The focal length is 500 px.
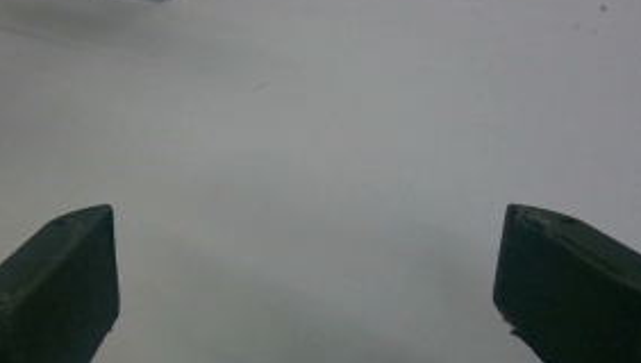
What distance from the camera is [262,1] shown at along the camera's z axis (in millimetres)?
223

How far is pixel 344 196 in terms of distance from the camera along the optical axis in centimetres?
15.7

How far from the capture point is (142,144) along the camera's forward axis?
17.4 centimetres

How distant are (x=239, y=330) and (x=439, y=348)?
0.052 m

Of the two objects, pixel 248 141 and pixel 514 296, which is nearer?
pixel 514 296

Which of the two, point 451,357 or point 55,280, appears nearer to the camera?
point 55,280

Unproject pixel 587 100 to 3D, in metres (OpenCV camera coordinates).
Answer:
(0.088, -0.026, 0.176)

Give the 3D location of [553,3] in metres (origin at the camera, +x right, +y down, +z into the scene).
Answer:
(0.090, -0.070, 0.208)

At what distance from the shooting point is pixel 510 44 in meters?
0.195

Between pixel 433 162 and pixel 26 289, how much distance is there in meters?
0.129

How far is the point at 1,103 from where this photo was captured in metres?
0.192

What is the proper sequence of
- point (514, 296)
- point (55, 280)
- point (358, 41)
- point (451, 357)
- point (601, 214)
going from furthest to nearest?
point (358, 41)
point (601, 214)
point (451, 357)
point (514, 296)
point (55, 280)

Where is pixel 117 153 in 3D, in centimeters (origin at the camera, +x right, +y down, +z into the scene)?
(-7.4, -1.0, 17.2)

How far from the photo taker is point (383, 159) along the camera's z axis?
0.541 ft

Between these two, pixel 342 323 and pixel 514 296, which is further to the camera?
pixel 342 323

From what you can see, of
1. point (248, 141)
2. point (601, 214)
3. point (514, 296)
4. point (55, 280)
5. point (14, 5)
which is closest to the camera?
point (55, 280)

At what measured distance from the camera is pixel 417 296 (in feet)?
0.448

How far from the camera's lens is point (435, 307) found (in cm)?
13.5

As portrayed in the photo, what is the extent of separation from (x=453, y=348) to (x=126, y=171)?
0.118 metres

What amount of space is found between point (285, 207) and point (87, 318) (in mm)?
84

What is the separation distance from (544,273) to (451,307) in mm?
52

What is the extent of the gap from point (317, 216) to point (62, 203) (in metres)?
0.087

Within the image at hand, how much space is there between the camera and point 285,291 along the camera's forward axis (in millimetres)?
138
